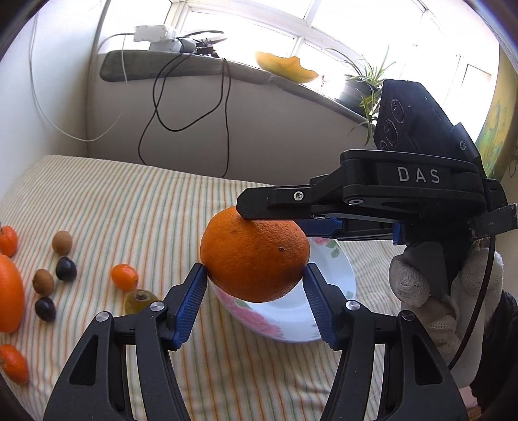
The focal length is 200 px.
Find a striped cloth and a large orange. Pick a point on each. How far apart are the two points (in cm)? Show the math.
Striped cloth: at (129, 200), depth ≈ 22.2 cm
Large orange: at (255, 259), depth ≈ 10.4 cm
Difference across the image ≈ 17.0 cm
Depth difference = 22.2 − 10.4 = 11.8 cm
Total distance = √(difference across the image² + depth difference²) = √(17.0² + 11.8²) = 20.7 cm
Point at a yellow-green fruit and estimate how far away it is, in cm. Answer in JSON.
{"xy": [139, 300], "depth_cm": 12.5}
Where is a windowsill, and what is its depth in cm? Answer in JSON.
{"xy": [181, 67], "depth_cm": 32.1}
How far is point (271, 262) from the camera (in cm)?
10.5
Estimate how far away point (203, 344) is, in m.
0.139
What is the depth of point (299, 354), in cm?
15.3
